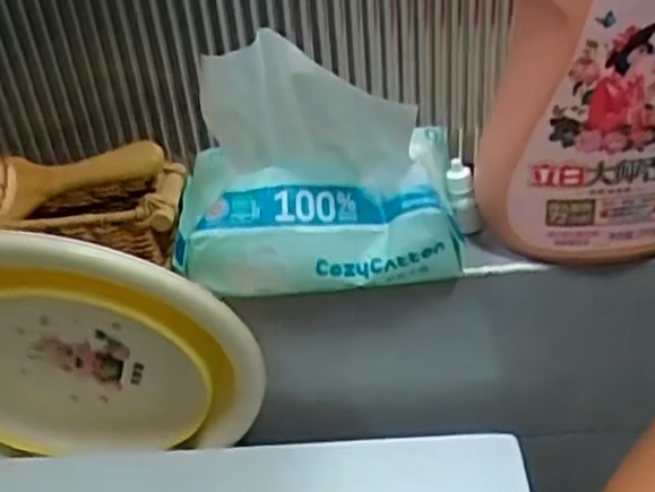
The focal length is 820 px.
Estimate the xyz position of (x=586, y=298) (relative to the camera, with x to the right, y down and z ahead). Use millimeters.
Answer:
(190, 38, 602)

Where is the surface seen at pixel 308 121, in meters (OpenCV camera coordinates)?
(-0.013, -0.081, 0.540)

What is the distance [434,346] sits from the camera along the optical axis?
633 mm

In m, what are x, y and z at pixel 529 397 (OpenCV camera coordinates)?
(0.165, 0.123, 0.663)

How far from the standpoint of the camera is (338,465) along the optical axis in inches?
25.38

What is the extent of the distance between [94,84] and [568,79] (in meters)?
0.362

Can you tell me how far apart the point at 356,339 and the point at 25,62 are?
32.8 cm

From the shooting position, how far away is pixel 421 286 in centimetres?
58.6

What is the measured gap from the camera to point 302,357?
2.092 ft

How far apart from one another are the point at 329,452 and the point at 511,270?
203 millimetres

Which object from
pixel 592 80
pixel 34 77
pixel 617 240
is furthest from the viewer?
pixel 34 77

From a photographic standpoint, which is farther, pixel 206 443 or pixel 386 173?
pixel 206 443

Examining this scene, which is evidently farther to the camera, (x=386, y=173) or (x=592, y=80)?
(x=386, y=173)

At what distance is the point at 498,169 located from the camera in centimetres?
59.1

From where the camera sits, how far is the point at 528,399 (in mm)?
665

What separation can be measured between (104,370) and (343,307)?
18.8cm

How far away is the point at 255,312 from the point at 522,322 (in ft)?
0.658

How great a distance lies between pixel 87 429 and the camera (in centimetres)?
67.9

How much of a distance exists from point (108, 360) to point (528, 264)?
31.6cm

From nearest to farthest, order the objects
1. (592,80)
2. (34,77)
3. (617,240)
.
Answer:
1. (592,80)
2. (617,240)
3. (34,77)

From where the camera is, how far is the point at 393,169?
1.884 ft

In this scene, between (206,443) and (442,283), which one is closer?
(442,283)

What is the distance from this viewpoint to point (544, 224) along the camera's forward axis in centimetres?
56.5
